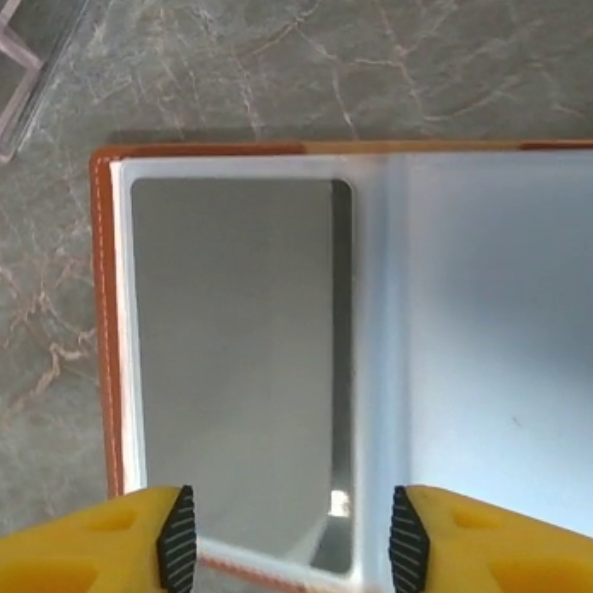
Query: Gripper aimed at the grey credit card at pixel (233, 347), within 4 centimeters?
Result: Yes.
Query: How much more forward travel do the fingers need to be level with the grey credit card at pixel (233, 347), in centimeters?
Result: 5.9 centimeters ahead.
